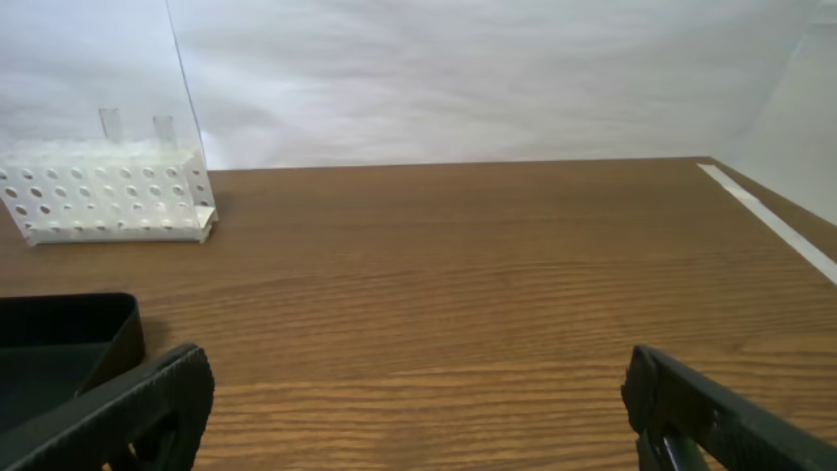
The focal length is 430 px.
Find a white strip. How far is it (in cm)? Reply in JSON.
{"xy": [739, 194], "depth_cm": 57.7}
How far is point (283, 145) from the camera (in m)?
0.599
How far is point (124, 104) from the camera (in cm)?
54.5
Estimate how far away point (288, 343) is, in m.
0.334
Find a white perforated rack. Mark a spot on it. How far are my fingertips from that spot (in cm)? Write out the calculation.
Where the fingertips would meet: at (421, 367), depth ≈ 9.8 cm
White perforated rack: at (92, 190), depth ≈ 41.1 cm
Forward = object depth - fingertip depth = 41.1 - 9.8 = 31.3 cm
Right of the fingertips ≈ -31.8 cm
Down from the fingertips ≈ -7.8 cm
Straight-line distance = √(forward² + right² + down²) = √(31.3² + (-31.8)² + (-7.8)²) = 45.3 cm
